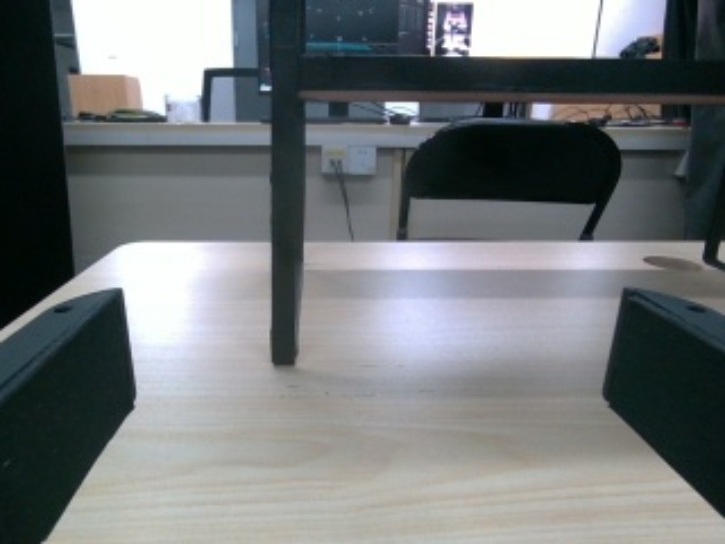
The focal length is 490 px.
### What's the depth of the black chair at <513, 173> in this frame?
I'd say 102.8 cm.

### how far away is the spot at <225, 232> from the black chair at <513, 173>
My estimate is 89.4 cm.

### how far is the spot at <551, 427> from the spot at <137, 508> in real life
Around 18.2 cm.

